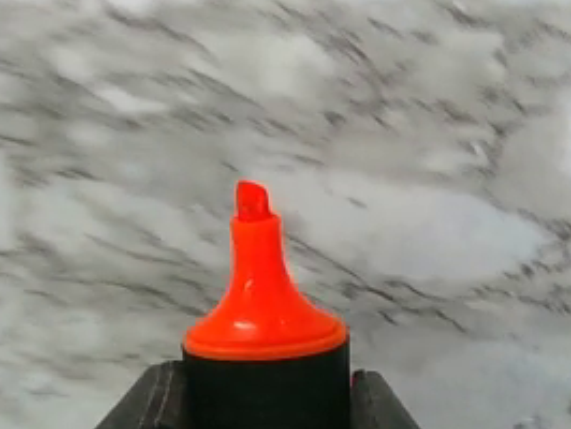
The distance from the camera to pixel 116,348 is 231 mm.
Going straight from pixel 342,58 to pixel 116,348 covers 98 mm.
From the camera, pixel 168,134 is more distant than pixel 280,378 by 92 mm.
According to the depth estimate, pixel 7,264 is 237 mm from the camera.
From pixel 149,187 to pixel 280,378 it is 106 mm.
